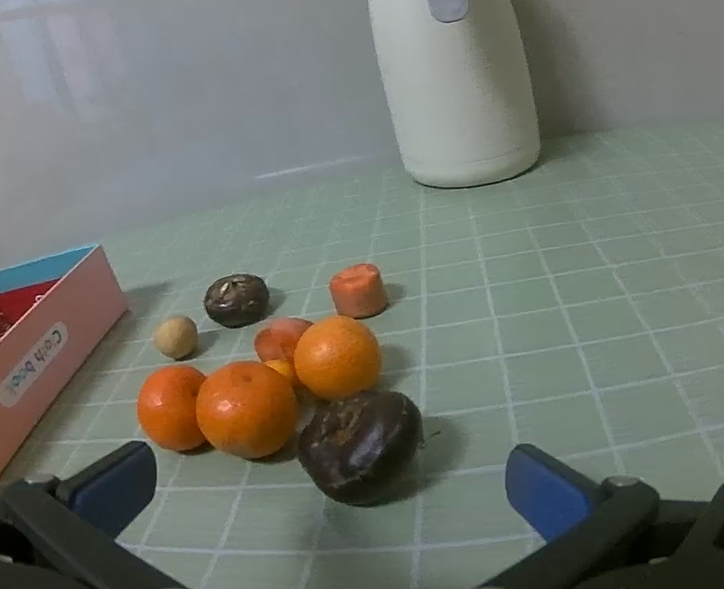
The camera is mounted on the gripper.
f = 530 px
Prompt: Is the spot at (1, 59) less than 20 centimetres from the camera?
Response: No

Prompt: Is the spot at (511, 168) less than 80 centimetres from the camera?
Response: Yes

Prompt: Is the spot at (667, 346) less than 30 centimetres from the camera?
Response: Yes

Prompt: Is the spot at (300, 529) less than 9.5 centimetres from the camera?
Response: No

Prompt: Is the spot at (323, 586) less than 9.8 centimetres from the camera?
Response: No

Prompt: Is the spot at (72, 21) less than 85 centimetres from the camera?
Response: Yes

